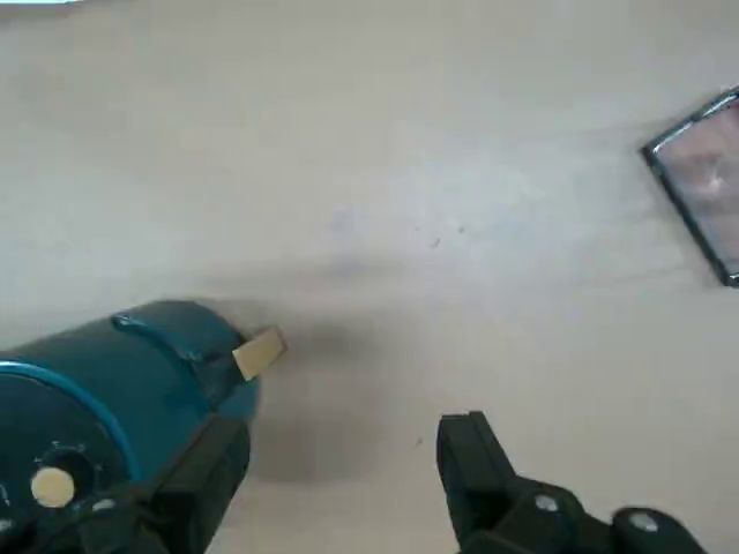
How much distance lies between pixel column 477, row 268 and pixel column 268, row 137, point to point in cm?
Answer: About 31.2 cm
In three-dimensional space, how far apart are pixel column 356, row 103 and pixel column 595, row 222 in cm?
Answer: About 33.4 cm
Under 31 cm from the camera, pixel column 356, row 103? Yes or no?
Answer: No
